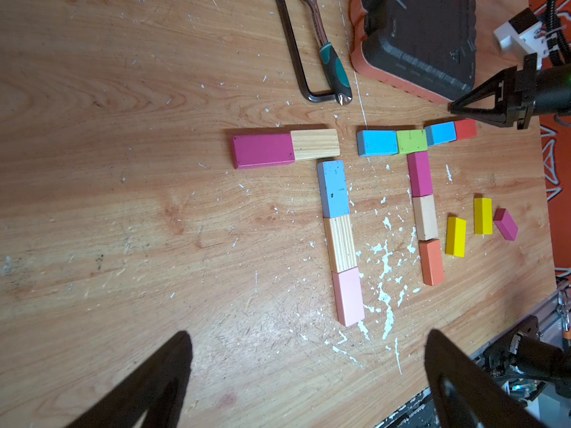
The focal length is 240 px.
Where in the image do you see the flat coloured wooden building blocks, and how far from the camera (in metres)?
(334,188), 0.270 metres

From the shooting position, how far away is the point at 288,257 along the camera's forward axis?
0.863ft

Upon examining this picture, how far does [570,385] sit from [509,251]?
209 millimetres

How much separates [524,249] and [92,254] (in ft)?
2.319

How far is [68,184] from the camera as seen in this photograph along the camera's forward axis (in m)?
0.197

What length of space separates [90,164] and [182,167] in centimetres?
6.4

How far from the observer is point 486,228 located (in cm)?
38.9

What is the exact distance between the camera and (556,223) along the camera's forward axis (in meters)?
0.556

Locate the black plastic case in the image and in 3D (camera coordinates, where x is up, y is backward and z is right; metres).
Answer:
(418, 49), at (0.185, -0.268, 0.160)

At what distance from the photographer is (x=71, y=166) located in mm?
197

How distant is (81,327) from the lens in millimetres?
200

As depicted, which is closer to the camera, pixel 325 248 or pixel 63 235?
pixel 63 235

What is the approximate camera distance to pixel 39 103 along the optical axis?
19.1cm

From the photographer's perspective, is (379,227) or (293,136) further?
(379,227)

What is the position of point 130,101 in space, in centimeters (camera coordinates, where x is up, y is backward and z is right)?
(8.8, -21.1, -12.8)

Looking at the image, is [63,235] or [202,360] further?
[202,360]

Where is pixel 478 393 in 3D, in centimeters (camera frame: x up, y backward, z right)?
(-4.7, -6.3, 5.4)

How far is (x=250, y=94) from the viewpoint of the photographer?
248 mm

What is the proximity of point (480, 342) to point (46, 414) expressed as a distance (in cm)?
55.9
